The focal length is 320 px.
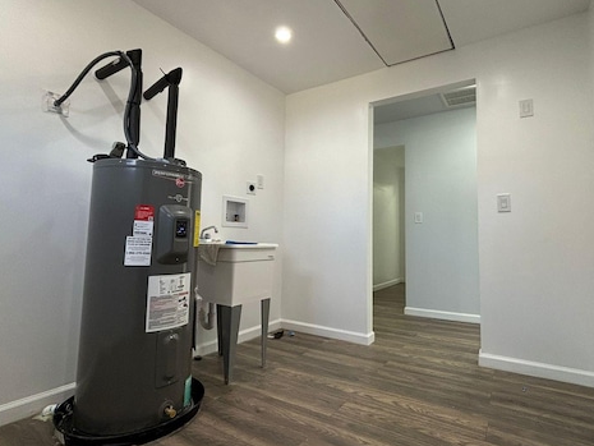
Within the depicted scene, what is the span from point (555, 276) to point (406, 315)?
2.10m

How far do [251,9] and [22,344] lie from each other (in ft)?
7.71

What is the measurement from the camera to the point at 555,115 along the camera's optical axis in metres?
2.03

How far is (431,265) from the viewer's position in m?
3.86

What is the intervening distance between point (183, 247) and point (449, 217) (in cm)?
326

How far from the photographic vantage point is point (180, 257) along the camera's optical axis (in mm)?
1543

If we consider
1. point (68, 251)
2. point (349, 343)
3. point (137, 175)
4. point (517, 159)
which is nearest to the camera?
point (137, 175)

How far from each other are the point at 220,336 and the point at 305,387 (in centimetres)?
72

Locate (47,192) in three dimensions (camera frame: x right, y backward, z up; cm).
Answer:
(-129, -176, 16)

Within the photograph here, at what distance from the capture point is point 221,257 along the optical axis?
2.10 meters

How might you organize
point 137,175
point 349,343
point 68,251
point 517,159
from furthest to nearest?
point 349,343 → point 517,159 → point 68,251 → point 137,175

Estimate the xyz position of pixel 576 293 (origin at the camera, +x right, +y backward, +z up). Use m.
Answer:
(1.80, -1.94, -0.45)

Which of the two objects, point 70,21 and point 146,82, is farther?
point 146,82

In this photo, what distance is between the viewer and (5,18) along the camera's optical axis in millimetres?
1626

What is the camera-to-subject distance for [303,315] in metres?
3.14

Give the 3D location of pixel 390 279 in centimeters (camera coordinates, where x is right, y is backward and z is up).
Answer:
(190, -632, -112)

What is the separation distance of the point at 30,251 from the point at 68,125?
69cm

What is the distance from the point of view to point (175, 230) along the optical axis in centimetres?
150

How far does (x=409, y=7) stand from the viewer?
202 cm

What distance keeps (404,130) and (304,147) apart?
5.40ft

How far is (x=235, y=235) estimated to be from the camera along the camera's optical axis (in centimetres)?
282

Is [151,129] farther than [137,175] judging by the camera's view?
Yes
